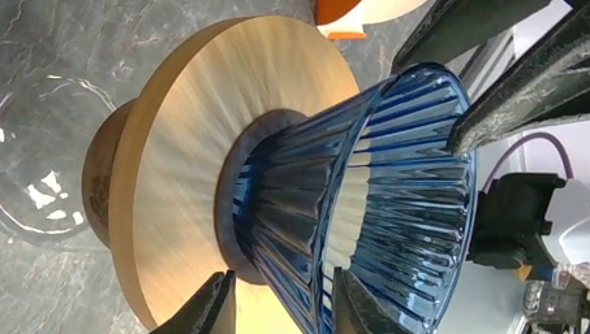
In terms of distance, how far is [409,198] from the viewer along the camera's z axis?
202 mm

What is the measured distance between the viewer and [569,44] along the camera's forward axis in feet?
0.516

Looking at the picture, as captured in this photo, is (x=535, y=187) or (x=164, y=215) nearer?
(x=164, y=215)

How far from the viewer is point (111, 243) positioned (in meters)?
0.154

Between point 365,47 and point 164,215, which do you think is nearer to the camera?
point 164,215

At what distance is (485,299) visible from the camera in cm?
85.5

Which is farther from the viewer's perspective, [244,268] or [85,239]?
[85,239]

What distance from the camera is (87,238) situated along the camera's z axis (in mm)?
301

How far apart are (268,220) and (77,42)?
17.8 cm

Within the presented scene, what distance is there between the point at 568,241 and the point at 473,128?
0.366 m

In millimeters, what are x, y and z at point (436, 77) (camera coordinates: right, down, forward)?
(40, -25, 164)

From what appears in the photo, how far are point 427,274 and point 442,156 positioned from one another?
0.140 feet

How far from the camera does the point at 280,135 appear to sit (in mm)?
175

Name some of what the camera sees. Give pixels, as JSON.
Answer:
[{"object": "clear glass vessel", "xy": [30, 164]}]

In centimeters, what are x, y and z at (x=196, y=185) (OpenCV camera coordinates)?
(-2.9, 0.5, 16.3)

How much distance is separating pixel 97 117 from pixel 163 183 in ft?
0.530

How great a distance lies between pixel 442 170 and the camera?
0.629 feet

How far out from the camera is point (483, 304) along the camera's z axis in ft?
2.796
